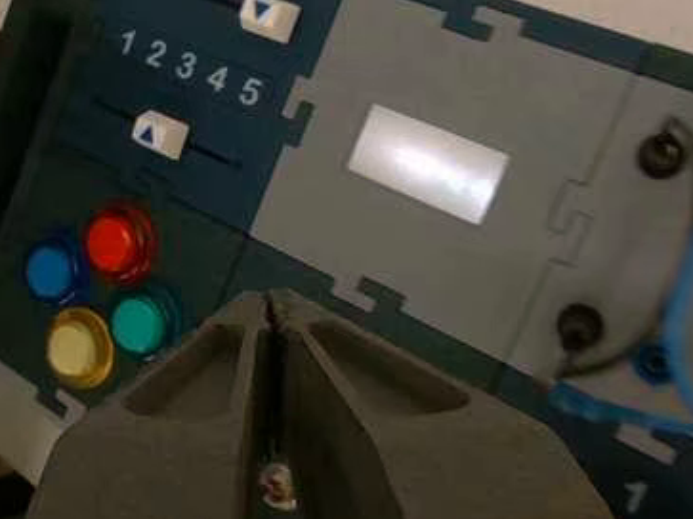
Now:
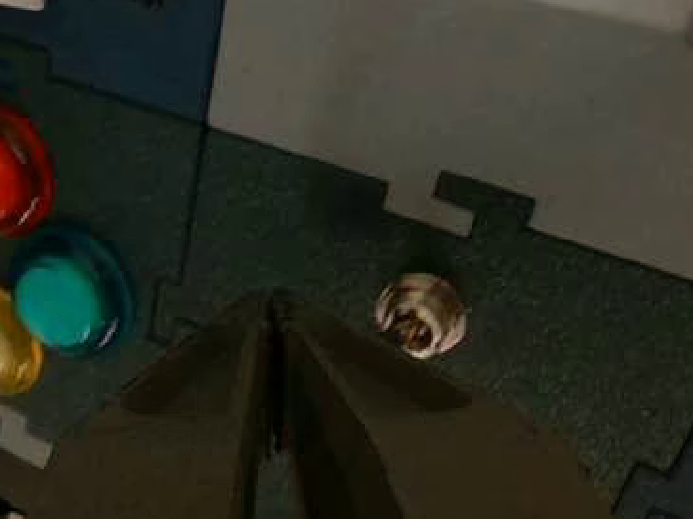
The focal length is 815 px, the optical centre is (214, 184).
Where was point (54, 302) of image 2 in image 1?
[134, 324]
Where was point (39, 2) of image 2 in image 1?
[177, 155]
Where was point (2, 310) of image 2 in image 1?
[98, 329]
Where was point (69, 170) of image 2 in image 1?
[164, 249]
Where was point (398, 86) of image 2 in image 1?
[348, 229]
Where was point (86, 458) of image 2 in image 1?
on the gripper
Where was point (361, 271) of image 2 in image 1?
hidden
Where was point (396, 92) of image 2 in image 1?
[347, 232]
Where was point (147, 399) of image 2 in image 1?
on the gripper
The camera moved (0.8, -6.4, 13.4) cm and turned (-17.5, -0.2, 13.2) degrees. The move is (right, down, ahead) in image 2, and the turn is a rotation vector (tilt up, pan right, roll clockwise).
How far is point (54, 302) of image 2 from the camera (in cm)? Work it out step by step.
Same point in image 1: (134, 324)
Lens distortion: small
With the camera's turn undone = (134, 324) rotated by (17.5, 0.2, -13.2) degrees = (143, 89)
Parallax in y = 89 - 302 = -213 px
Pixels from centre = 89 - 184 = -95 px
Depth = (focal length · move down - pixels from centre · move ahead) / parallax = (815 · (-6.4) - (-95) · 13.4) / (-213) = (-5216 - (-1273)) / (-213) = -3943 / (-213) = 18.5 cm
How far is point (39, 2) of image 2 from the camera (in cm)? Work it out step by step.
Same point in image 1: (177, 155)
Lens distortion: small
With the camera's turn undone = (177, 155) rotated by (17.5, 0.2, -13.2) degrees = (142, -93)
Parallax in x = 142 - 39 = 103 px
Pixels from centre = 142 - 214 = -72 px
Depth = (focal length · move right - pixels from centre · move ahead) / parallax = (815 · 0.8 - (-72) · 13.4) / 103 = (652 - (-964.8)) / 103 = 1616.8 / 103 = 15.7 cm
